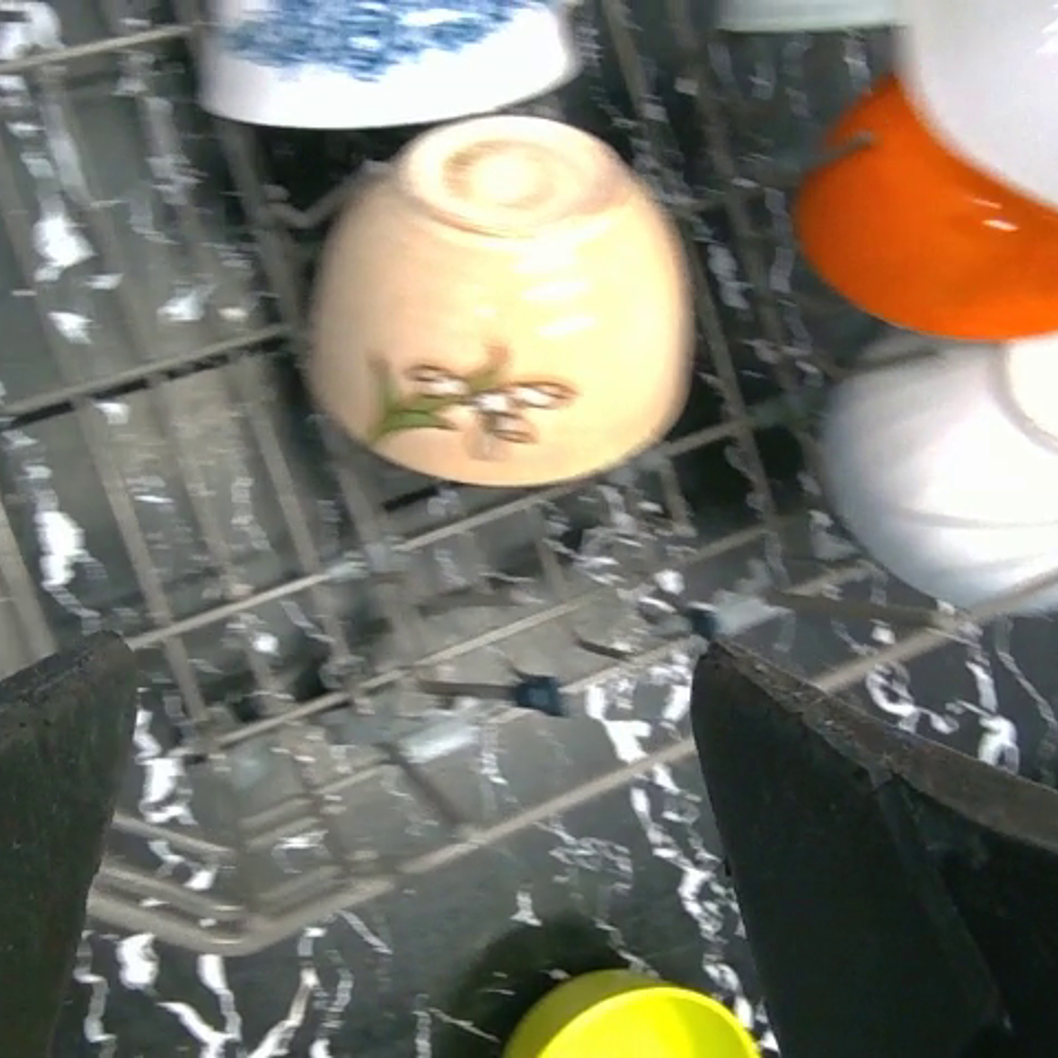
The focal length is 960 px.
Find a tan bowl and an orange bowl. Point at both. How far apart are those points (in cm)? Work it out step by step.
Tan bowl: pixel (499, 364), depth ≈ 24.4 cm
Orange bowl: pixel (970, 265), depth ≈ 29.1 cm
Gap across the image ≈ 15.5 cm
Depth gap = 29.1 - 24.4 = 4.7 cm
Total distance = √(gap across the image² + depth gap²) = √(15.5² + 4.7²) = 16.2 cm
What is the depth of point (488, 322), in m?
0.242
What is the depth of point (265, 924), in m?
0.220
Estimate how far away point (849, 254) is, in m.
0.317
